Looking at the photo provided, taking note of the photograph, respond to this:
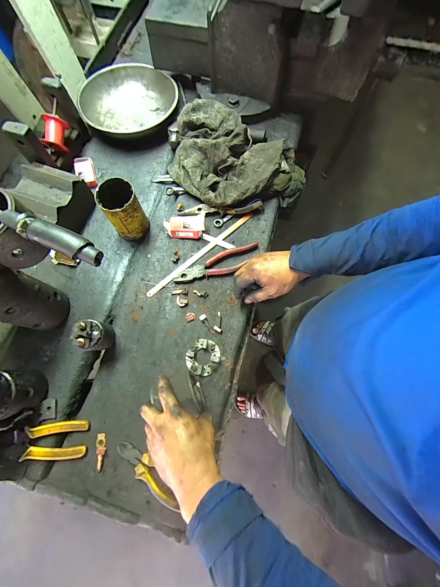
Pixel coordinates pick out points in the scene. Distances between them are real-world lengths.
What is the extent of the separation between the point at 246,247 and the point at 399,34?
227.4 centimetres

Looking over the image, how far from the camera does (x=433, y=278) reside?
8.46 inches

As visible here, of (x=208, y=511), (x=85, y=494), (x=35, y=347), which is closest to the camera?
(x=208, y=511)

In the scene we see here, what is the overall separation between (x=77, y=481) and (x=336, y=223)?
6.462 ft

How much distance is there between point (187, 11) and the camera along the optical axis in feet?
1.728

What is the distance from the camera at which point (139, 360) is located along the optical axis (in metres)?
0.478

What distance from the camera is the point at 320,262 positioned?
38.8 cm

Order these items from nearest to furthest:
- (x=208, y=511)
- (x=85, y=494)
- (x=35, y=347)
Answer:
(x=208, y=511) < (x=85, y=494) < (x=35, y=347)

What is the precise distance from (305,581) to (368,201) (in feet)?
6.668

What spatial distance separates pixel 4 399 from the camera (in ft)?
1.173

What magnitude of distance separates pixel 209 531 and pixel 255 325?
1.037m

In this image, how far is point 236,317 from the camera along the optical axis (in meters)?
0.500

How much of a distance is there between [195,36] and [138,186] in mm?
348

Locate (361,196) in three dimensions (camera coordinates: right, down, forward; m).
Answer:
(1.018, -0.694, 1.707)

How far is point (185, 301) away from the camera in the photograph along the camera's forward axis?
1.650 feet

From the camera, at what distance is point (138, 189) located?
0.577 metres

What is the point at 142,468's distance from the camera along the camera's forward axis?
411 millimetres

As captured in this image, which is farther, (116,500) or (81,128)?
(81,128)

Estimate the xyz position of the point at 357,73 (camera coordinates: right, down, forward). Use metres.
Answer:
(0.304, -0.485, 0.524)

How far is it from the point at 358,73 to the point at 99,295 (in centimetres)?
74.8

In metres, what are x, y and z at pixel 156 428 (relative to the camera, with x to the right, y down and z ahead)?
(-0.094, 0.198, 0.344)

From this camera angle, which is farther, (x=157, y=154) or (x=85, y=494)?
(x=157, y=154)

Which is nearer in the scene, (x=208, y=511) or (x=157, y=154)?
(x=208, y=511)
